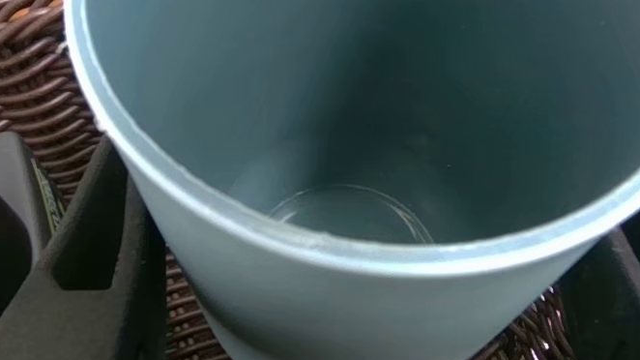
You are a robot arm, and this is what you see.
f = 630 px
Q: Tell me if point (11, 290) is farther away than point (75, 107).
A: no
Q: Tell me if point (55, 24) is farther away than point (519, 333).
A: no
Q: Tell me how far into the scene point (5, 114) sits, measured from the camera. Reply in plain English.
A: Maybe 182 millimetres.
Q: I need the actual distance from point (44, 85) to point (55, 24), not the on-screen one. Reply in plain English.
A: roughly 21 millimetres
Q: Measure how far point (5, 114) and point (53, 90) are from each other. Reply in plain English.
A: It comes to 17 millimetres.
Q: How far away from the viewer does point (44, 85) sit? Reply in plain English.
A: I'd estimate 179 millimetres.
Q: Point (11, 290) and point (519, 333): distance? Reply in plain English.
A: Roughly 153 millimetres.
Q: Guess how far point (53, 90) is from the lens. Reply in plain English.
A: Maybe 180 millimetres.
